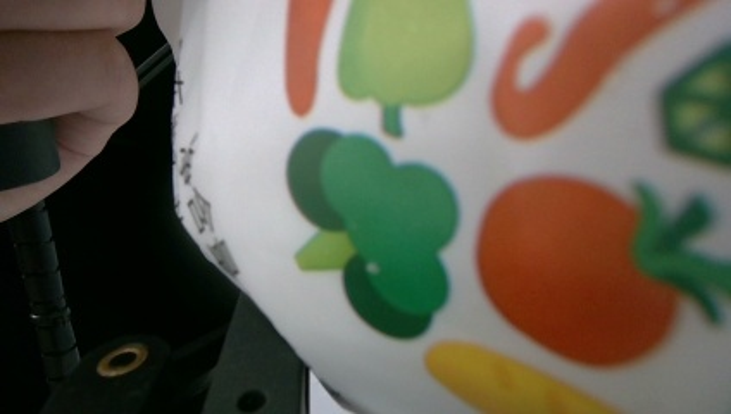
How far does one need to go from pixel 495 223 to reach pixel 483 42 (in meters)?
0.022

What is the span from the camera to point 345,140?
0.180ft

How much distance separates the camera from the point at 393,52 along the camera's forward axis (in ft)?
0.163

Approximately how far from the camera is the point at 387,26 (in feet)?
0.163

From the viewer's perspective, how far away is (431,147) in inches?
1.96

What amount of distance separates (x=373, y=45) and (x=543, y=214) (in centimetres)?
3.1

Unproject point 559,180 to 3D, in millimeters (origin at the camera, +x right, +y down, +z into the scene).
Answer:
(23, -3, 44)

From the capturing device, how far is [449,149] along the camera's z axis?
0.160 feet

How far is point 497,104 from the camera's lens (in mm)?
45

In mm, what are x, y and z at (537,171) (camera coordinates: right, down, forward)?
(21, -4, 45)

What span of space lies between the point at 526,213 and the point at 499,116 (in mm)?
12

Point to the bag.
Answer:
[518,173]

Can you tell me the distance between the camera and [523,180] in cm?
4.6

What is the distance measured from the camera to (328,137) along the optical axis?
2.21 inches
